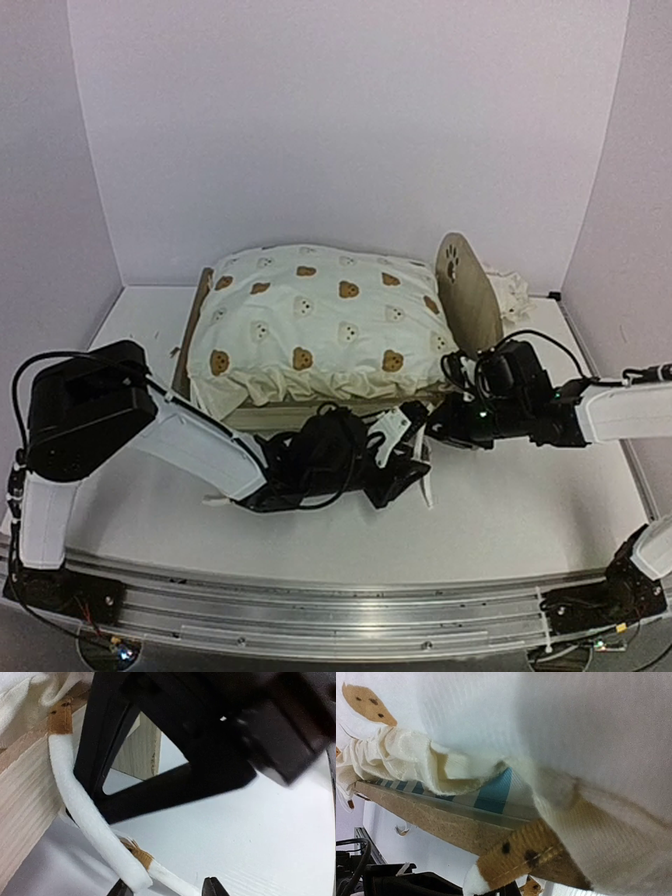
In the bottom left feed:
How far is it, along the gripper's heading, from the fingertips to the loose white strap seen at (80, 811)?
8 millimetres
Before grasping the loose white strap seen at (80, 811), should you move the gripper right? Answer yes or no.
no
